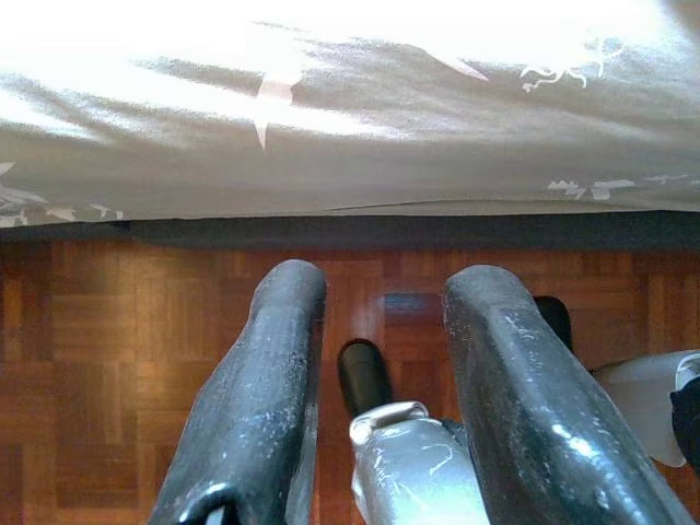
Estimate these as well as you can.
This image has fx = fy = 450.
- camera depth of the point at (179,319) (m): 0.708
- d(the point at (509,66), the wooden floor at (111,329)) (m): 0.714
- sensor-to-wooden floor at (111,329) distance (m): 0.713
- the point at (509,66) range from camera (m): 0.236
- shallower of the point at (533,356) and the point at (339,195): point at (533,356)
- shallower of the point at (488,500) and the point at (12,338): point at (488,500)
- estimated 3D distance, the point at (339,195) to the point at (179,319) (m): 0.486
